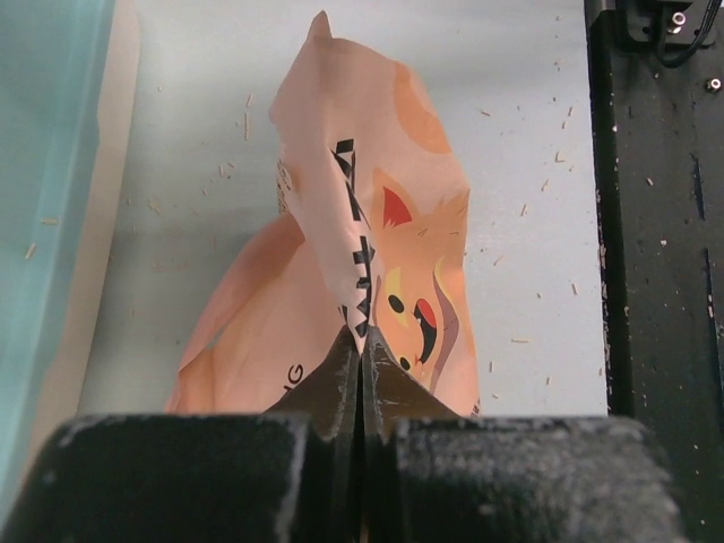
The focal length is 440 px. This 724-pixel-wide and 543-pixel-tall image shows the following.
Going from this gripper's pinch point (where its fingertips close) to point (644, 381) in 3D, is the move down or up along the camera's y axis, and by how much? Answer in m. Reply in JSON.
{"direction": "down", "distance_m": 0.055}

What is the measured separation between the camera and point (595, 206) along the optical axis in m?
0.32

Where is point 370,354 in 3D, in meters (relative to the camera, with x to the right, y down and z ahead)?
(0.001, 0.021, 0.116)

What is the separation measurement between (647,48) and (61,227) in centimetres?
41.0

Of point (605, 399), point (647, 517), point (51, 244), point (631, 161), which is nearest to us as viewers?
point (647, 517)

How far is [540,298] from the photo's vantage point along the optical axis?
0.31 metres

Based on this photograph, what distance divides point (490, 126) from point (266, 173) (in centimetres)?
16.7

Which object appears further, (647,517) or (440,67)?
(440,67)

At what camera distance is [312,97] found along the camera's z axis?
0.438ft

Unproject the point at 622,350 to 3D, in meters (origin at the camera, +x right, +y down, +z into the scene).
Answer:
(0.177, 0.052, 0.302)

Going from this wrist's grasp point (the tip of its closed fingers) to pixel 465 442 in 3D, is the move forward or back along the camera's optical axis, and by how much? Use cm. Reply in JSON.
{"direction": "back", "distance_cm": 11.6}

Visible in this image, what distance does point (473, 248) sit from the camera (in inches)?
12.20

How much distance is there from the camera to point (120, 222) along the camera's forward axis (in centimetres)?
30.1

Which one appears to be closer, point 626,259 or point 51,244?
point 51,244

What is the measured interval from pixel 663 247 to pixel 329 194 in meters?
0.29

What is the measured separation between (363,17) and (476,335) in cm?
25.1

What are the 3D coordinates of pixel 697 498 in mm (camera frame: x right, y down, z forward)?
(216, 146, 286)

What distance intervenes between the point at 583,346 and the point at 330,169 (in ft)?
0.82

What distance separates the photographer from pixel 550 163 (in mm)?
323

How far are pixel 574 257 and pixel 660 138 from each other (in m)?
0.12

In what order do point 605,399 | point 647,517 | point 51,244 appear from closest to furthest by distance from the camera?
point 647,517
point 51,244
point 605,399

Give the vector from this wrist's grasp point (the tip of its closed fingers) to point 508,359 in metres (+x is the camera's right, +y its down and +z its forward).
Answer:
(0.098, 0.039, 0.149)

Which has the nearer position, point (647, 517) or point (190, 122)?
point (647, 517)

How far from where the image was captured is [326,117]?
0.13 m

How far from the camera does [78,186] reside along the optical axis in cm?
21.3

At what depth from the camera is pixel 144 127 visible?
313mm

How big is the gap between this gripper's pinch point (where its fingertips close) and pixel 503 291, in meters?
0.18
